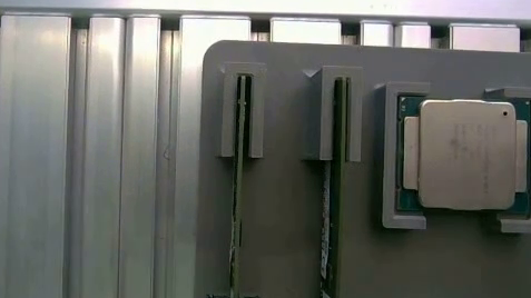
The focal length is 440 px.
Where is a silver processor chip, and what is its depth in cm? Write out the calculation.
Pixel: (466, 136)
Edges: (466, 100), (466, 209)
Apparent span = 209 - 100 = 109 px
Physical span ≈ 4.3 cm
Depth = focal length * physical span / apparent span = 440 * 4.3 / 109 = 17.4 cm
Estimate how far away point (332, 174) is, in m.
0.167
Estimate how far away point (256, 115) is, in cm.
16.3
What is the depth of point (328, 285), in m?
0.166
